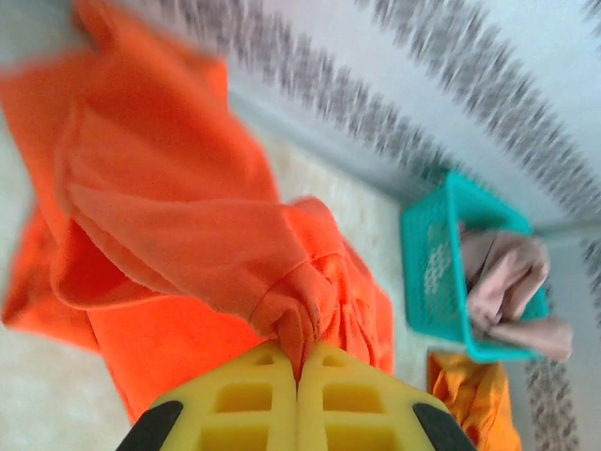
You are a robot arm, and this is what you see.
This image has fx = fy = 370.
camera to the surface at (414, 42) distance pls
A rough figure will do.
36 cm

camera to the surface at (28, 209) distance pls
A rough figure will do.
27 cm

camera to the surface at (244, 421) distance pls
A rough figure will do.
6 cm

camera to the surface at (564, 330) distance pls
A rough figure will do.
57 cm

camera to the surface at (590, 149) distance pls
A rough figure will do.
51 cm

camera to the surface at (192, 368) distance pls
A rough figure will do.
27 cm

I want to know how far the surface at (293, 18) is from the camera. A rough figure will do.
34 cm

